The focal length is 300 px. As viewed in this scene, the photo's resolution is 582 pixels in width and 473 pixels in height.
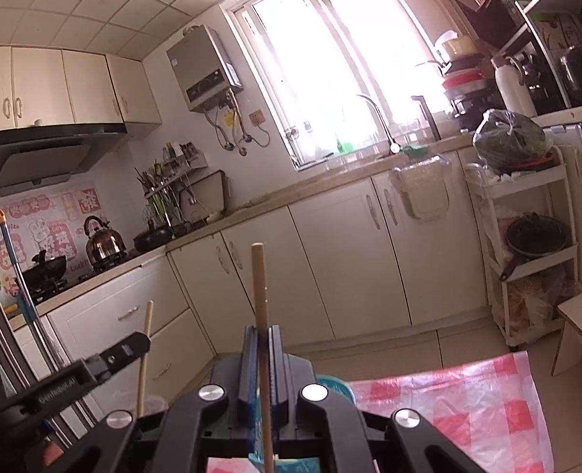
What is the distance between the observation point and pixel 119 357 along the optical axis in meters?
0.16

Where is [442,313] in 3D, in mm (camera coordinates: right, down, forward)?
(653, 312, 1113)

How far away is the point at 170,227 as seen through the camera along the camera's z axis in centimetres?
172.4

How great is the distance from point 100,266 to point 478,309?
1844 mm

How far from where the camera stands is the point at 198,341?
1.49 meters

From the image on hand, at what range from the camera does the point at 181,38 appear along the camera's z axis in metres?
1.68

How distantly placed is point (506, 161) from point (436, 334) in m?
0.78

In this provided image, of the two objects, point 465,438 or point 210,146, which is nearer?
point 465,438

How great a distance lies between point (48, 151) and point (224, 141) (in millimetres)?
1069

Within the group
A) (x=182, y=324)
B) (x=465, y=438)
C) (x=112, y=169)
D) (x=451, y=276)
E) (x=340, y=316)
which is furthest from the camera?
(x=112, y=169)

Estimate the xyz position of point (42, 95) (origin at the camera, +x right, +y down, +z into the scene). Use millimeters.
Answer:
(-1286, -810, 1023)

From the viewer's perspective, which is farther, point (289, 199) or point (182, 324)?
point (182, 324)

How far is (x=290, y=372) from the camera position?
89mm

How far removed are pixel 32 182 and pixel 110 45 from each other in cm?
106.3

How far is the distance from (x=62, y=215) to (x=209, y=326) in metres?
1.15

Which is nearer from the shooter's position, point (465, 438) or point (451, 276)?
point (465, 438)

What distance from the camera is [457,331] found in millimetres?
1081

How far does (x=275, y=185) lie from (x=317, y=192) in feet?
2.11

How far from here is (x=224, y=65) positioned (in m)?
1.51

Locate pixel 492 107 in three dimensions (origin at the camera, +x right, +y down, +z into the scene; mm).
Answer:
(952, -620, 1047)

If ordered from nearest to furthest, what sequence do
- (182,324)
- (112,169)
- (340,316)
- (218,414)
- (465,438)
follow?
1. (218,414)
2. (465,438)
3. (340,316)
4. (182,324)
5. (112,169)

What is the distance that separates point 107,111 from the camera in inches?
56.72

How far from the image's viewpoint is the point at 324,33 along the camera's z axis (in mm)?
1506
